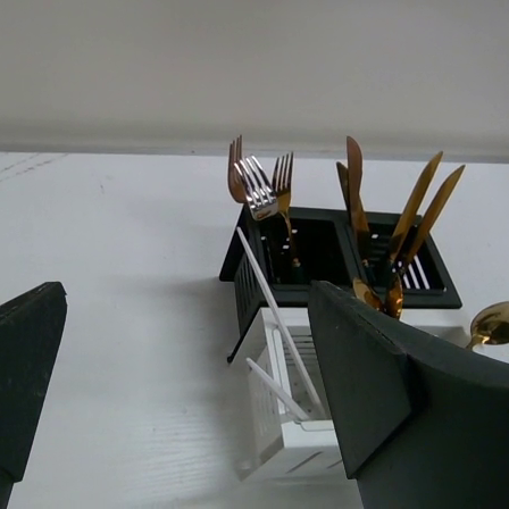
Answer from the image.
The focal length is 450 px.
Question: distance from fingertips to the gold spoon located at column 505, row 322?
Answer: 12.3 in

Question: How far is the fingertip position from the silver fork located at column 261, row 201?
Answer: 10.1 in

